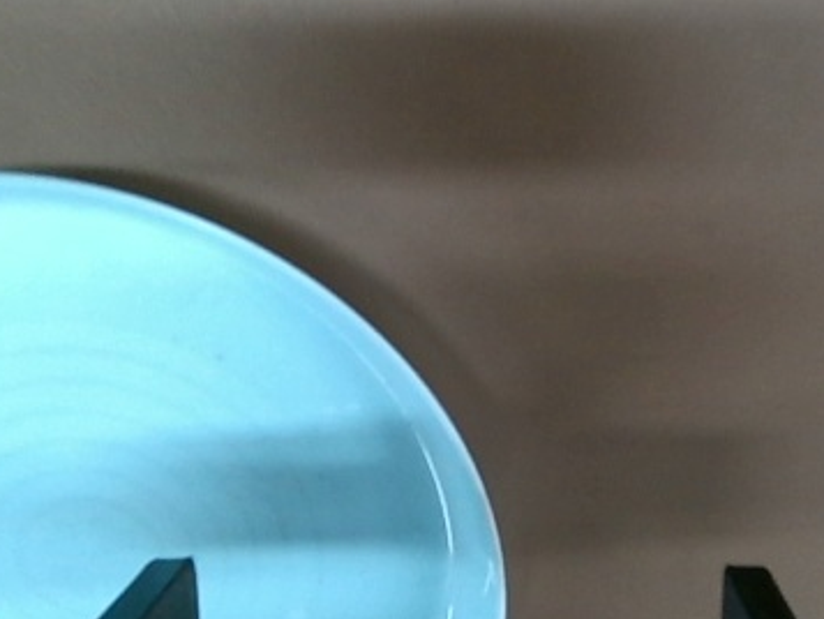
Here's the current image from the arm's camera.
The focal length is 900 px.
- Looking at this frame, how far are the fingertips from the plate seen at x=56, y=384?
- 3.8 in in a straight line.
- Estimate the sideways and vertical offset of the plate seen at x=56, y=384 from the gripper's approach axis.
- It's 3.4 in left and 1.3 in up in the gripper's frame.
